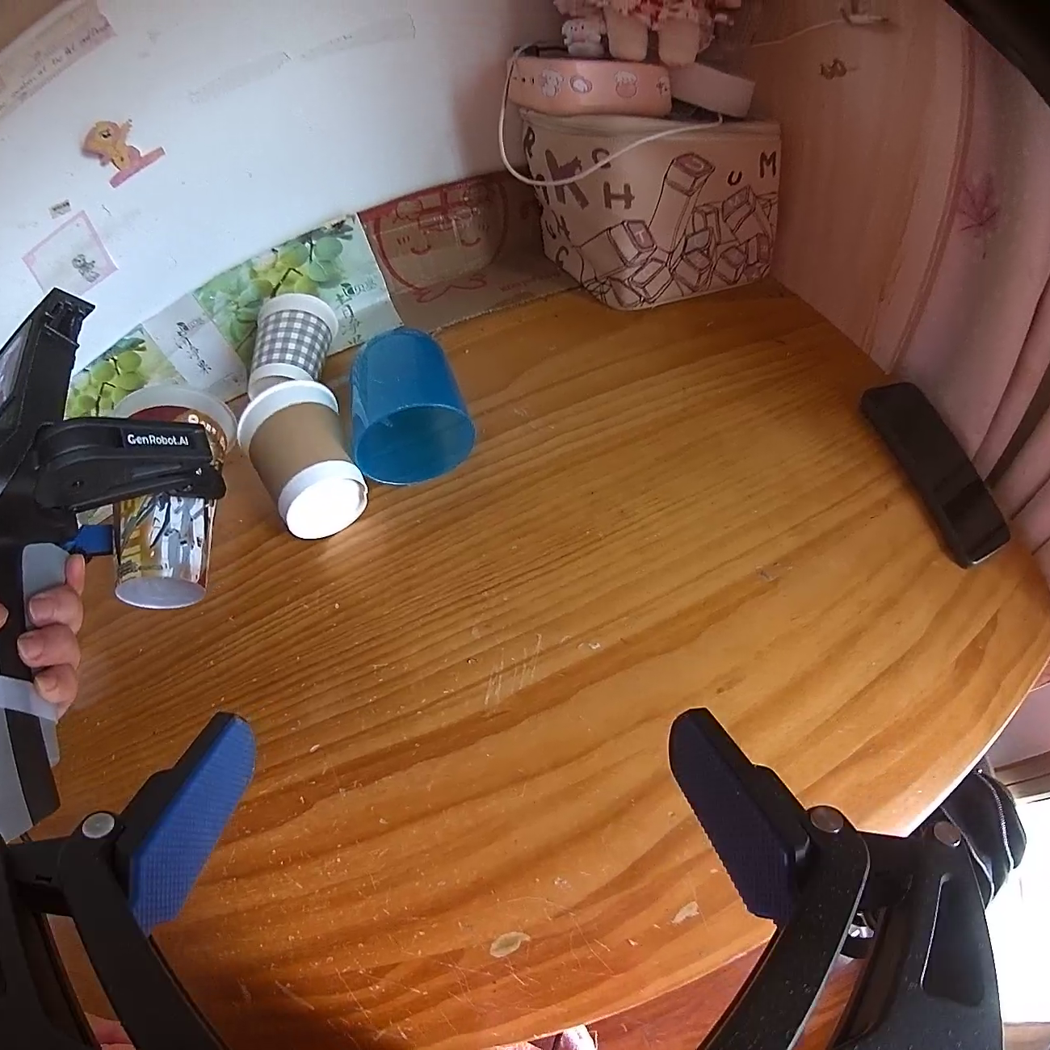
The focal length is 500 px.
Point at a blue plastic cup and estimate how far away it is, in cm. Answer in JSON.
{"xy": [413, 428], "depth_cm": 32.6}
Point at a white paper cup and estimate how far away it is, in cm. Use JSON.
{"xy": [296, 325], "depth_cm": 34.1}
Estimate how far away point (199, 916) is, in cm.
20.9
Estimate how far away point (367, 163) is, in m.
0.303
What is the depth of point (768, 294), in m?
0.340
